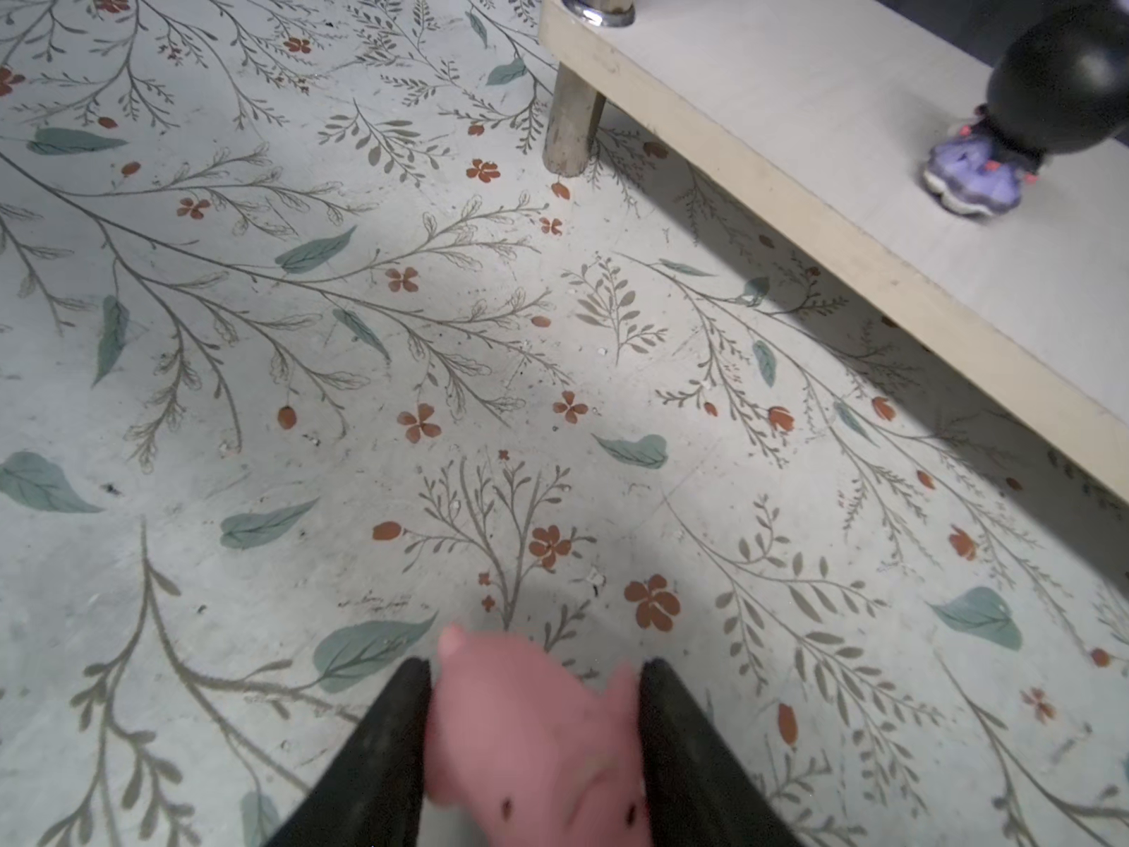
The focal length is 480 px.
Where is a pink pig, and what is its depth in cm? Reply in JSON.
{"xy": [530, 745], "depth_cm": 7.7}
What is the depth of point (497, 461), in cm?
16.1
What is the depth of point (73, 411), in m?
0.143
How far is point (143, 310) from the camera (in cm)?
16.4
